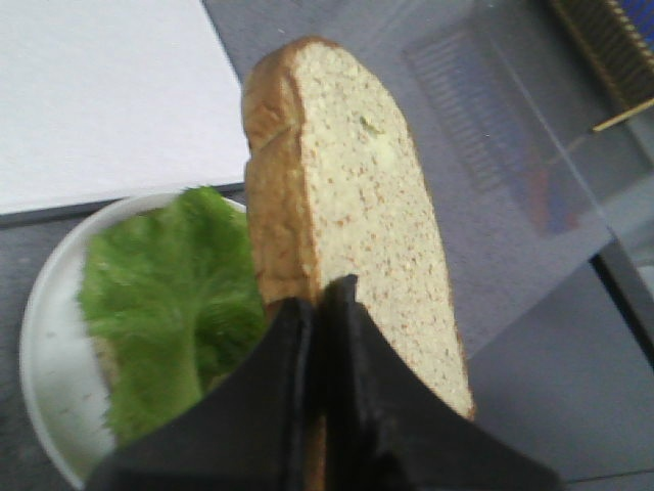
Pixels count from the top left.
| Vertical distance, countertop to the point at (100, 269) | 1 in |
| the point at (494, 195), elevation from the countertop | 0 in |
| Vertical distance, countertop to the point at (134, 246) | 1 in |
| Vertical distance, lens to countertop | 11 in |
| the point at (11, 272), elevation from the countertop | 0 in |
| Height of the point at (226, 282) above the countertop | 2 in |
